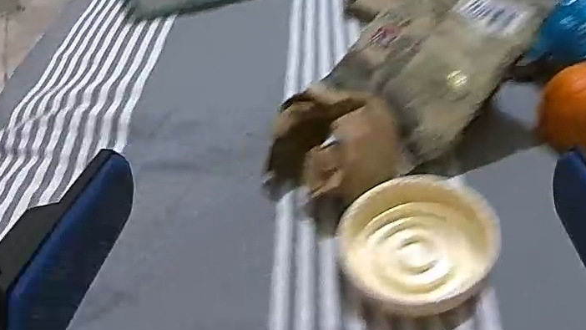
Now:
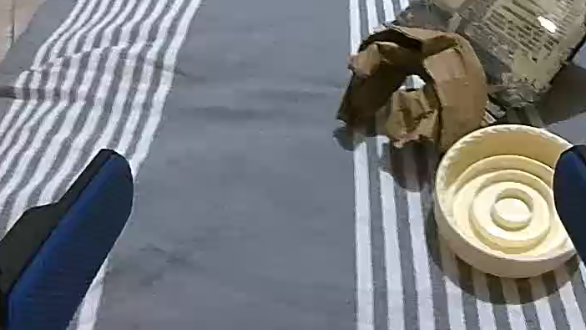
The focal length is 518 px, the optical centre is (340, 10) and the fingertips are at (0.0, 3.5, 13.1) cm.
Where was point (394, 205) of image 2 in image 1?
[310, 249]
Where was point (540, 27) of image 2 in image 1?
[450, 82]
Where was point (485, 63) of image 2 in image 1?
[400, 117]
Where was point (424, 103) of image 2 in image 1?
[332, 159]
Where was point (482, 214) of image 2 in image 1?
[384, 260]
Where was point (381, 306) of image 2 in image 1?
out of view
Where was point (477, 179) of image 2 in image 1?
[384, 227]
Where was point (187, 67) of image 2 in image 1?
[140, 125]
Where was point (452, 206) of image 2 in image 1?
[357, 253]
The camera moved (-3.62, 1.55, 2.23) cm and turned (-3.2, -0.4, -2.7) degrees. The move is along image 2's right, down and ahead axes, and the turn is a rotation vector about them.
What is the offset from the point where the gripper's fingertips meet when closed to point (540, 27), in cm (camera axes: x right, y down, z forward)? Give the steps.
Same point in image 1: (450, 82)
Lens distortion: too large to triangulate
Depth ~ 21.9 cm
Right of the camera ~ 8.9 cm
Down from the camera ~ 0.8 cm
From the fingertips = (right, down, depth) - fingertips = (8.9, 0.8, 21.9) - (0.0, 3.5, 13.1) = (8.9, -2.7, 8.8) cm
If I closed now, would that point be between the fingertips? no
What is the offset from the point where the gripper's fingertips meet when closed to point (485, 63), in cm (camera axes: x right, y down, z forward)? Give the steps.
Same point in image 1: (400, 117)
Lens distortion: small
Without the rotation = (400, 117) rotated by (3.2, 0.4, 2.7) degrees = (399, 90)
Disparity in x = 399 - 485 = -86 px
Pixels from centre = 399 - 340 = 59 px
Depth = (focal length * move right - pixels from centre * move ahead) / disparity = (518 * (-3.62) - 59 * 2.23) / (-86) = (-1875.16 - 131.57) / (-86) = -2006.73 / (-86) = 23.3 cm
Right of the camera ~ 6.8 cm
Down from the camera ~ 2.5 cm
From the fingertips = (right, down, depth) - fingertips = (6.8, 2.5, 23.3) - (0.0, 3.5, 13.1) = (6.8, -1.0, 10.2) cm
If I closed now, would that point be between the fingertips? no
